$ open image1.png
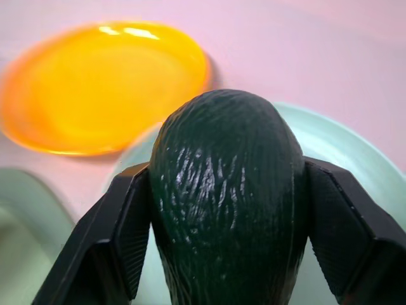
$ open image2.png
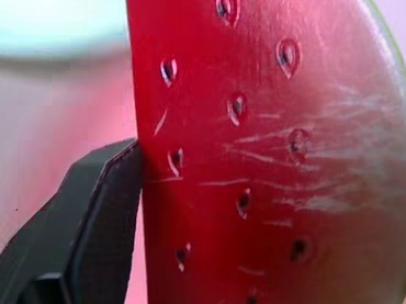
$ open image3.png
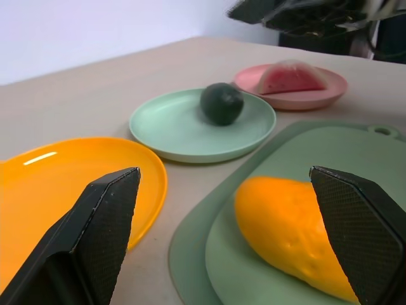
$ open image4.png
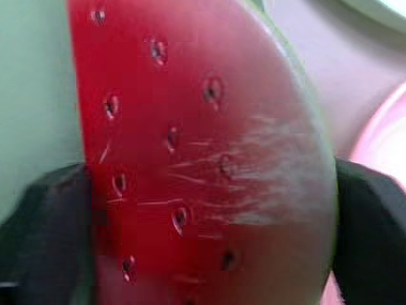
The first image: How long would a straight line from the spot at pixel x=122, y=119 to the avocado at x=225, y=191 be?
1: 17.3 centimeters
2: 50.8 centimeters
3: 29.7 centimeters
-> 1
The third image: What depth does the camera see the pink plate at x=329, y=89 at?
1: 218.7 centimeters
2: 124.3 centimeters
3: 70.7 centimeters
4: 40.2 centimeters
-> 4
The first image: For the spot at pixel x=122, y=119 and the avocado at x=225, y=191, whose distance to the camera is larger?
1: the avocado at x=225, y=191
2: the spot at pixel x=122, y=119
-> 2
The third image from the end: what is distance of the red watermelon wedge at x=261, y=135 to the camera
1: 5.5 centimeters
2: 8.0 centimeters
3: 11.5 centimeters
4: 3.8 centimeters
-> 2
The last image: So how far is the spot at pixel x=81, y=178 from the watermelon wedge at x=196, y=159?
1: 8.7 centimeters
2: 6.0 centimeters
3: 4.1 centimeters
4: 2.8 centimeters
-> 4
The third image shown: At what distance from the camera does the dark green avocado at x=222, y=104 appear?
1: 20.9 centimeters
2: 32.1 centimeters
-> 2
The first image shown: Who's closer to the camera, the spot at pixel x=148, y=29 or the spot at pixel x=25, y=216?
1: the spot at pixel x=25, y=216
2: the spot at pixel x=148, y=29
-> 1
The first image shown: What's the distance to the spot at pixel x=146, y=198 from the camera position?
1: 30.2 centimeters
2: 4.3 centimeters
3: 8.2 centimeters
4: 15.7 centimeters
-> 3
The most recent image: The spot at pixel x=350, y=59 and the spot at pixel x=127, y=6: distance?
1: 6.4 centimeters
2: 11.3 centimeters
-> 2
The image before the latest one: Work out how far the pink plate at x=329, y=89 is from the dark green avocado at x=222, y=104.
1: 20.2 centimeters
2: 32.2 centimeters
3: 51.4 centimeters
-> 1
